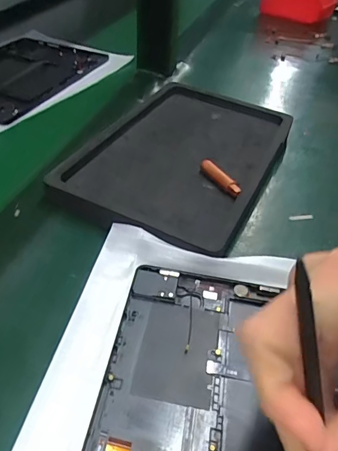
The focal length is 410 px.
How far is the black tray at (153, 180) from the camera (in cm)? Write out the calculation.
Edges: (51, 170), (244, 226)
Real size: about 19.8 cm
Apparent size = sqrt((244 - 51)^2 + (226 - 170)^2) = 201 px
Distance = focal length * real size / apparent size = 410 * 19.8 / 201 = 40.4 cm
